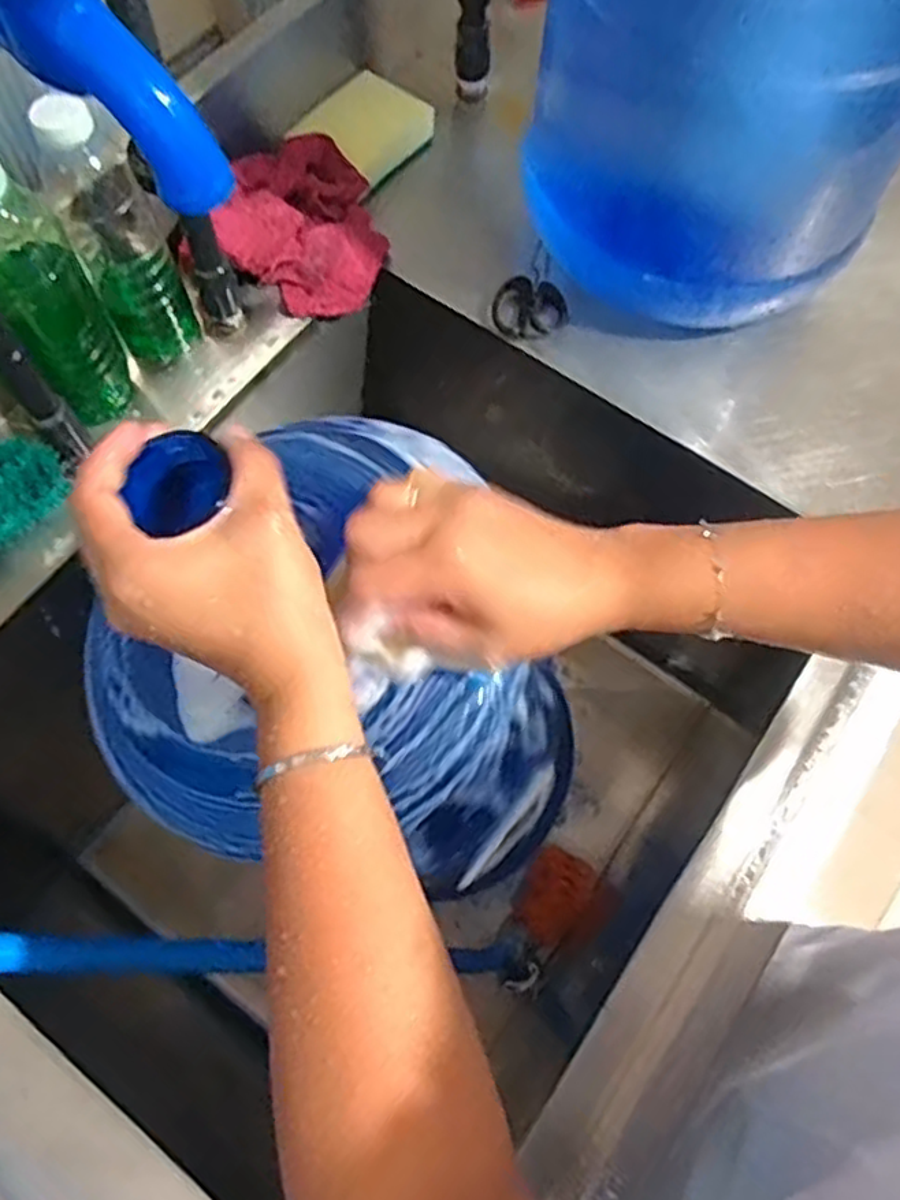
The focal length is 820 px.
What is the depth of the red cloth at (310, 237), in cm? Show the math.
Edges: (287, 139), (350, 315)
Physical span ~ 14.1 cm
Span in pixels = sqrt((350 - 287)**2 + (315 - 139)**2) = 187 px
Distance = focal length * physical span / span in pixels = 820 * 14.1 / 187 = 61.8 cm
